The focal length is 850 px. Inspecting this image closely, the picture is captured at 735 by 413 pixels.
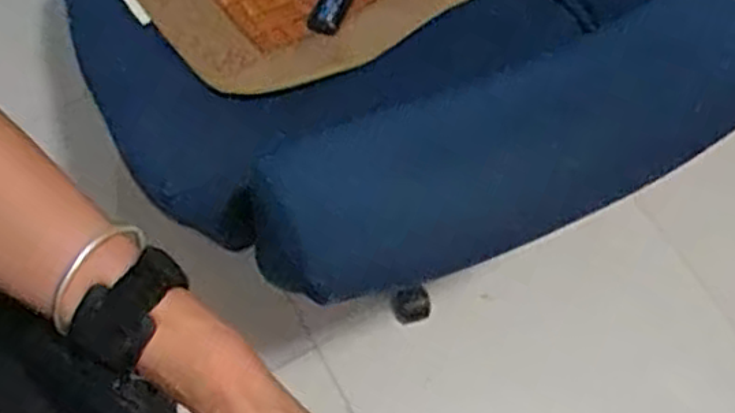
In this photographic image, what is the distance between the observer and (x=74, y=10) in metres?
0.995

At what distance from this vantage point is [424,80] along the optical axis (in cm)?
87.2

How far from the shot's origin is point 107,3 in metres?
0.971

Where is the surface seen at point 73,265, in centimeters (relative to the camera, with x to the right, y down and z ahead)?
(-13.1, 2.6, 38.2)

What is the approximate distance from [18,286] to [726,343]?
3.808ft

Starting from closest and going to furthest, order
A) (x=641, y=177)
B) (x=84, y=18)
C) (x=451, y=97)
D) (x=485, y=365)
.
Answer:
(x=641, y=177)
(x=451, y=97)
(x=84, y=18)
(x=485, y=365)

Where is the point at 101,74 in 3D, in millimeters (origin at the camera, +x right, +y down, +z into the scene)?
(-304, -151, 975)

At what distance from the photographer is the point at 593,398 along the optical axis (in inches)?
50.66

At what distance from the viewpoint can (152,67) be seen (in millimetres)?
938

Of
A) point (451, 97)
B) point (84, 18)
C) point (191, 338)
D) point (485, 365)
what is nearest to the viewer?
point (191, 338)

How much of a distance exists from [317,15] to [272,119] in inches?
5.56

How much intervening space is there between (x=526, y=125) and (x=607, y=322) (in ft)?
1.980

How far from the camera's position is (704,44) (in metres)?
0.805

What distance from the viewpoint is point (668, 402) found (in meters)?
1.270

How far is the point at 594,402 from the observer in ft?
4.213

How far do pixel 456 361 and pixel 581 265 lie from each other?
9.78 inches

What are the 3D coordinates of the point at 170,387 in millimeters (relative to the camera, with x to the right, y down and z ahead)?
(-88, 81, 385)

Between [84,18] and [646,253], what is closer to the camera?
[84,18]

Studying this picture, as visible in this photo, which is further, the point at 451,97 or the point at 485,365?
the point at 485,365

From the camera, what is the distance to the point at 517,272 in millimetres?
1352

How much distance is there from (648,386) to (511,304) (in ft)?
0.769

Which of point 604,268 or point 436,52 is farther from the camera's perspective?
point 604,268

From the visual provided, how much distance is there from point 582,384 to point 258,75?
2.357 feet
